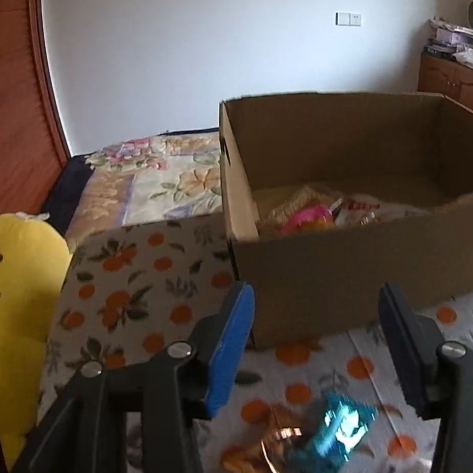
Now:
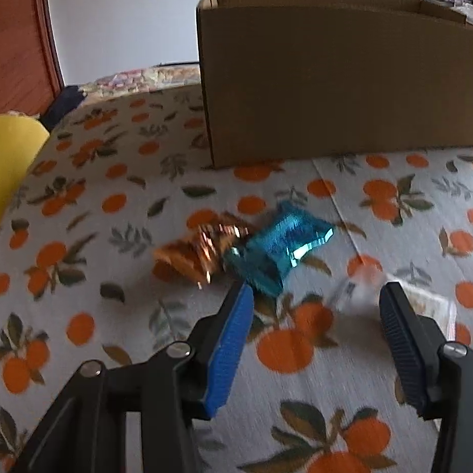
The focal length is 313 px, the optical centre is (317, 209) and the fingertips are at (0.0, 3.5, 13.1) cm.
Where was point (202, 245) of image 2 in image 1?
[268, 458]
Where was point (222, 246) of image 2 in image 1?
[282, 450]
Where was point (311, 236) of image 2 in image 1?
[357, 429]
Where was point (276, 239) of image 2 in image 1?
[331, 441]
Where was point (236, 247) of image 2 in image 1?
[295, 449]
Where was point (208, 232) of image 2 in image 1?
[270, 442]
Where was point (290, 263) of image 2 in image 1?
[343, 459]
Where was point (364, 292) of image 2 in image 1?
[402, 470]
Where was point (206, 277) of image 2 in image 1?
out of view
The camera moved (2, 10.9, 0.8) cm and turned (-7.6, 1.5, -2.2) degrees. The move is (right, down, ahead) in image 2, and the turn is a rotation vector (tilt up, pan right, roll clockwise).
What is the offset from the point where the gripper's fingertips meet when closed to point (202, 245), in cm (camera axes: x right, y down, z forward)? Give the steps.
Same point in image 1: (268, 458)
Lens distortion: too large to triangulate
Depth ~ 15.2 cm
Right of the camera ~ -5.9 cm
Down from the camera ~ 1.9 cm
Offset = (right, down, depth) - fingertips = (-5.9, 1.9, 15.2) - (0.0, 3.5, 13.1) = (-5.9, -1.6, 2.1) cm
Would closing now pinch that exact spot? no
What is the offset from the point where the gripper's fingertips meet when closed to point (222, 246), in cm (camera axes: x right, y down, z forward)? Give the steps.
Same point in image 1: (282, 450)
Lens distortion: too large to triangulate
Depth ~ 16.2 cm
Right of the camera ~ -5.1 cm
Down from the camera ~ 2.0 cm
Offset = (right, down, depth) - fingertips = (-5.1, 2.0, 16.2) - (0.0, 3.5, 13.1) = (-5.1, -1.5, 3.1) cm
Would closing now pinch that exact spot? no
